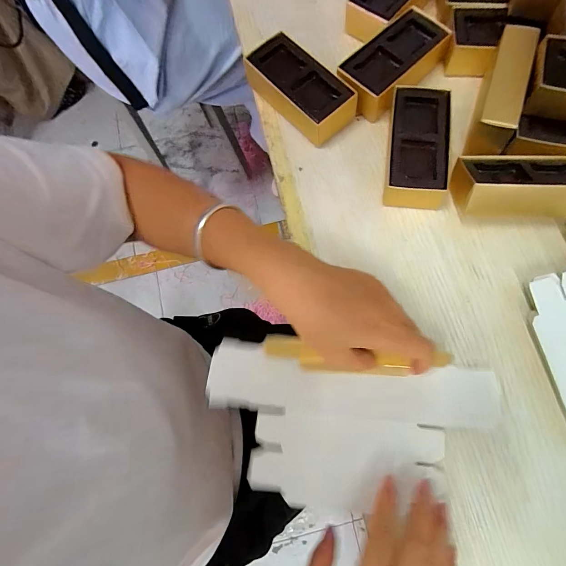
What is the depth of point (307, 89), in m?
0.316
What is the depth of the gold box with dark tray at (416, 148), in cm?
31.3
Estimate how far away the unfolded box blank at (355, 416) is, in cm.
26.6
